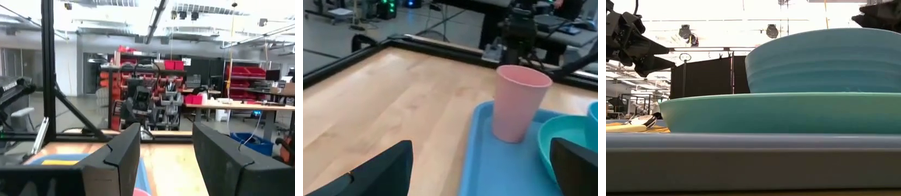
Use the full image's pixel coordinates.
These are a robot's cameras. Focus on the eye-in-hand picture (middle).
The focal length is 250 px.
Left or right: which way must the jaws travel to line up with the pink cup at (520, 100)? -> I'm going with right.
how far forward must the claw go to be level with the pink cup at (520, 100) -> About 25.8 centimeters, forward only.
